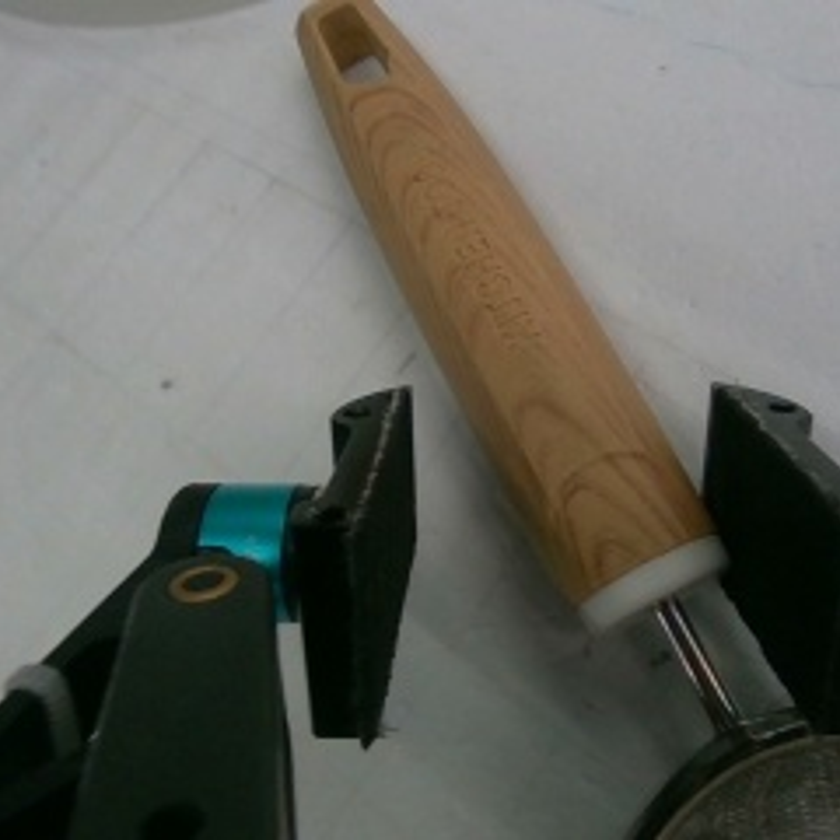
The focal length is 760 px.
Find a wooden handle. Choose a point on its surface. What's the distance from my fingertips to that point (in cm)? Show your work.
Where the fingertips would meet: pixel (542, 463), depth ≈ 11.2 cm
Wooden handle: pixel (568, 428), depth ≈ 9.4 cm
Ahead = object depth − fingertip depth = 9.4 − 11.2 = -1.8 cm
Right of the fingertips ≈ 0.2 cm
Down from the fingertips ≈ -0.5 cm
Total distance = √(ahead² + right² + down²) = √((-1.8)² + 0.2² + (-0.5)²) = 1.9 cm
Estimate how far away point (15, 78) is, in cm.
16.9
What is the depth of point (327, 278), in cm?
13.3
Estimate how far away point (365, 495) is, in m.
0.073
